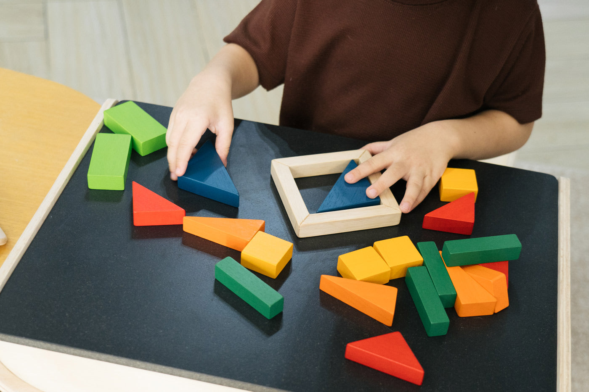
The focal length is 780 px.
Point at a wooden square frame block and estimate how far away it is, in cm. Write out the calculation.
Pixel: (330, 218)
Edges: (270, 172), (399, 221)
Apparent size = √((399 − 270)² + (221 − 172)²) = 138 px
Actual size ≈ 11.9 cm
Depth = focal length × actual size / apparent size = 780 × 11.9 / 138 = 67.3 cm
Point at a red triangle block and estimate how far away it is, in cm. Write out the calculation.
Pixel: (387, 356)
Edges: (348, 343), (423, 369)
Apparent size = √((423 − 348)² + (369 − 343)²) = 79 px
Actual size ≈ 5.8 cm
Depth = focal length × actual size / apparent size = 780 × 5.8 / 79 = 57.3 cm
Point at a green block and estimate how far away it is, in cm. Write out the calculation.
Pixel: (481, 250)
Edges: (441, 254), (521, 246)
Apparent size = √((521 − 441)² + (254 − 246)²) = 80 px
Actual size ≈ 6.5 cm
Depth = focal length × actual size / apparent size = 780 × 6.5 / 80 = 63.4 cm
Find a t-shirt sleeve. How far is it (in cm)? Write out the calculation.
Pixel: (522, 76)
Edges: (512, 116), (537, 5)
Apparent size = √((537 − 512)² + (116 − 5)²) = 114 px
Actual size ≈ 12.0 cm
Depth = focal length × actual size / apparent size = 780 × 12.0 / 114 = 82.1 cm
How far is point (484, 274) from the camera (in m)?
0.633
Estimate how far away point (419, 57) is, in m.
0.816
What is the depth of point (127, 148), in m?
0.700
